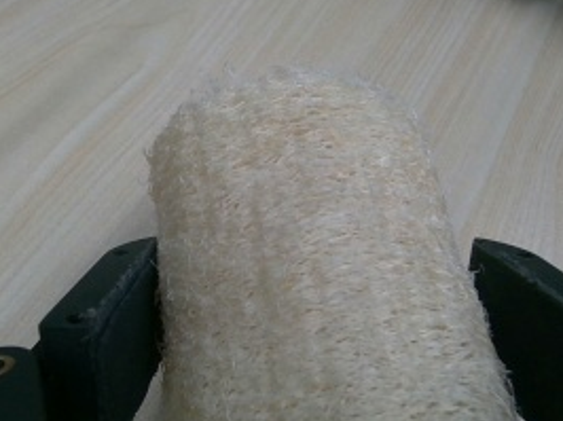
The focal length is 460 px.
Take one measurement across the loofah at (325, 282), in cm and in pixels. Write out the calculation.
Actual size ≈ 4.6 cm
Endpoints: (161, 290), (470, 276)
Size in pixels = √((470 − 161)² + (290 − 276)²) = 309 px
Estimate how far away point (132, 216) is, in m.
0.14
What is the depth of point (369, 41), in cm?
18.0
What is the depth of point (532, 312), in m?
0.08
